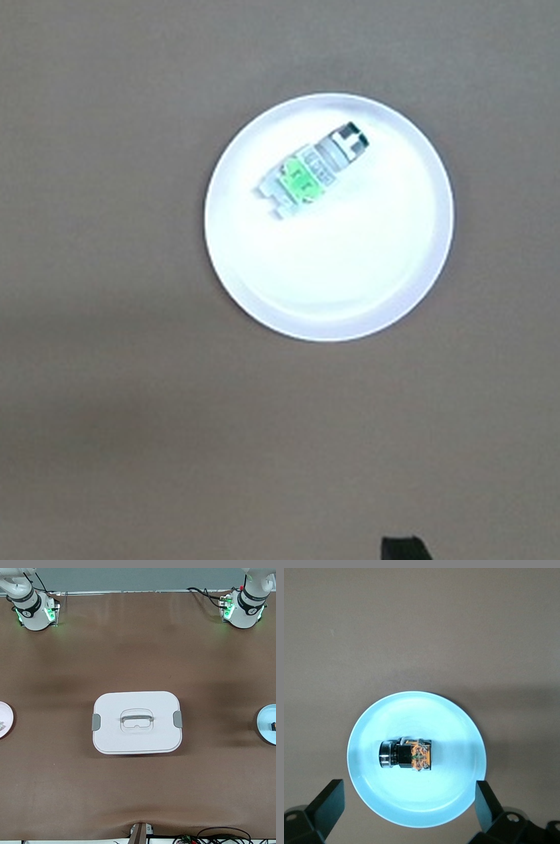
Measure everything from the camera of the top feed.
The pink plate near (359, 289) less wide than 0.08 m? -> No
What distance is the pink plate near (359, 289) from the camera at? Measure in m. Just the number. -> 0.602
